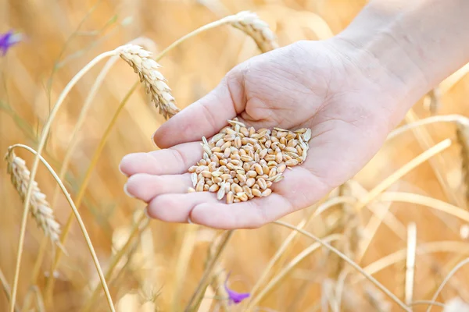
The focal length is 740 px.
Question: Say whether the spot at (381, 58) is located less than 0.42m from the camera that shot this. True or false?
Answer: False.

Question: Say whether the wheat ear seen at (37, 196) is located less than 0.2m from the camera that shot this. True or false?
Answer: False.

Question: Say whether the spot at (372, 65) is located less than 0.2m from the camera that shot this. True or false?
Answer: False.

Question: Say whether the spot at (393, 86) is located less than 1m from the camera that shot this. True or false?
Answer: True.

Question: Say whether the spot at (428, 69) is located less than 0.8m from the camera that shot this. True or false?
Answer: True.

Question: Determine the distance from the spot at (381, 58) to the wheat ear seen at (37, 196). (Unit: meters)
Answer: 0.297m.

